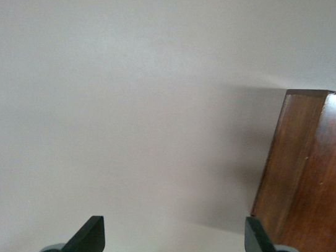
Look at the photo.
What is the forward (approach-axis) distance from the jaw tips to the box at (323, 186) in centimetres? Return JSON.
Answer: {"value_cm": 23.8}
Is the box at (323, 186) left or right of the gripper, and by how much in centimetres? Return JSON. Positive means left.
Answer: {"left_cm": -23.7}
